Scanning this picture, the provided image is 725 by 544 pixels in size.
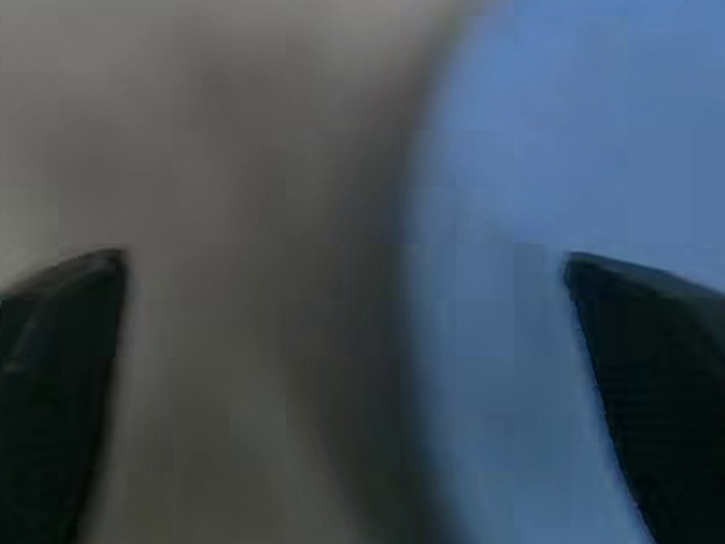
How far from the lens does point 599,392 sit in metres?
0.097

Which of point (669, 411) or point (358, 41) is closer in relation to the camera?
point (669, 411)

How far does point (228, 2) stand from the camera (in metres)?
0.133

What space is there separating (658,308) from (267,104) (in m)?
0.075

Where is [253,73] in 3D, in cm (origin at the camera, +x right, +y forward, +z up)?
(-2.1, 12.9, 3.7)

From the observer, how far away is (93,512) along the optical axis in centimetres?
8.7

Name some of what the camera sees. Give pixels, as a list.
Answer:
- plate [642, 109]

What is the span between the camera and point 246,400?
102 mm

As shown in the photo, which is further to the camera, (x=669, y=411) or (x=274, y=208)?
(x=274, y=208)

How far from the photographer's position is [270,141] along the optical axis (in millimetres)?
123

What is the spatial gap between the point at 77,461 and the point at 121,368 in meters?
0.024

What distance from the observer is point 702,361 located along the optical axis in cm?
7.6

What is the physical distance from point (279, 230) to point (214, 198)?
0.012 metres

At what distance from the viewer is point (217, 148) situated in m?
0.119

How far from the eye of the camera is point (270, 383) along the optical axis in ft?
0.343

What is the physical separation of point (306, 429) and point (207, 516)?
0.019 m

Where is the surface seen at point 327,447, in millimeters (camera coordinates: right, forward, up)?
(-5, 103, -25)

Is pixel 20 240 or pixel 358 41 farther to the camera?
pixel 358 41
